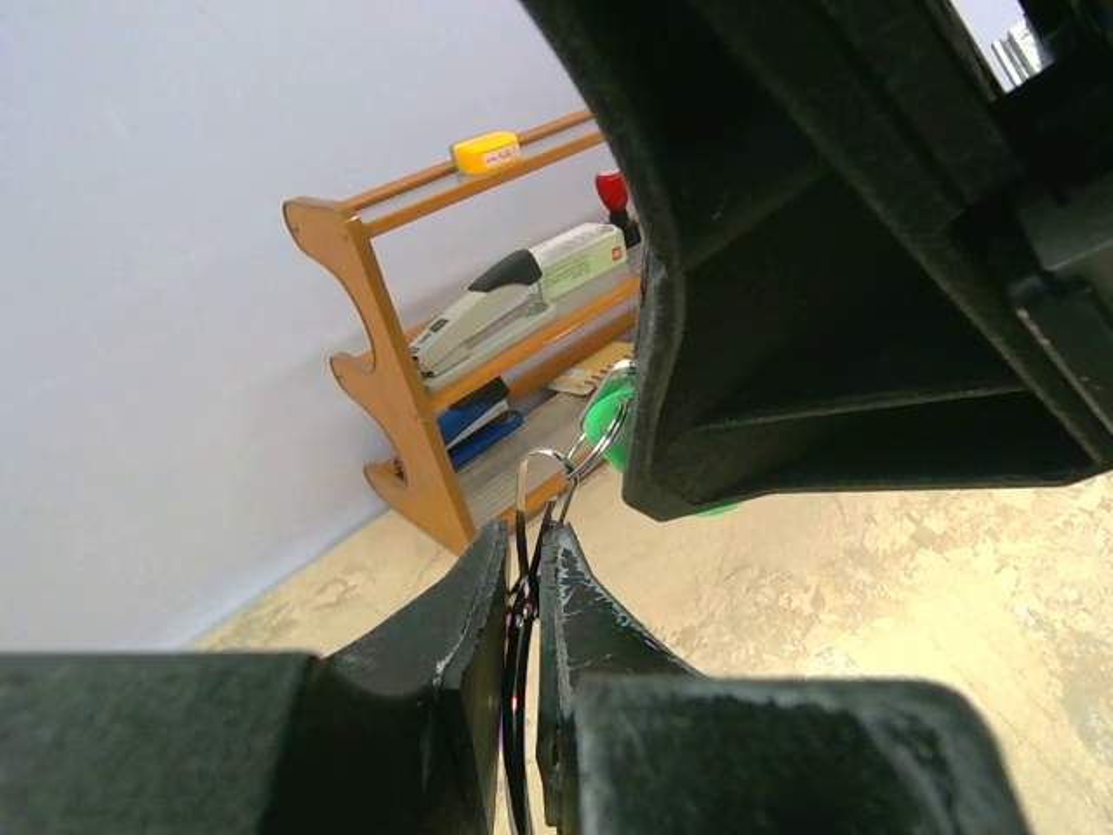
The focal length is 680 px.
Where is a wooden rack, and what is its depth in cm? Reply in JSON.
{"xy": [442, 500], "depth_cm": 54.6}
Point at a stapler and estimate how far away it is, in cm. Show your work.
Position in the image: (553, 277)
Edge pixels: (497, 263), (536, 329)
Size in the image = sqrt((536 - 497)^2 + (329 - 263)^2) = 77 px
True size ≈ 6.4 cm
Distance from the camera = focal length * true size / size in the image = 680 * 6.4 / 77 = 56.5 cm
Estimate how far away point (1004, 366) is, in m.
0.075
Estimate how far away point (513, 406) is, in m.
0.789
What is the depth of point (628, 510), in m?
0.591
